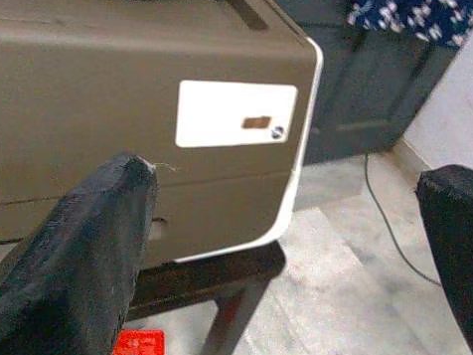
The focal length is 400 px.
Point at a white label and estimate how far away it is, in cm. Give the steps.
Pixel: (220, 113)
Edge pixels: (236, 83), (236, 144)
Span in pixels = 144 - 83 = 61 px
Actual span: about 5.0 cm
Depth = focal length * actual span / span in pixels = 400 * 5.0 / 61 = 32.8 cm
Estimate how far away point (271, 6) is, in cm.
38.7
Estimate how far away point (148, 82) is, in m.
0.269
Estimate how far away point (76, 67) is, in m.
0.244
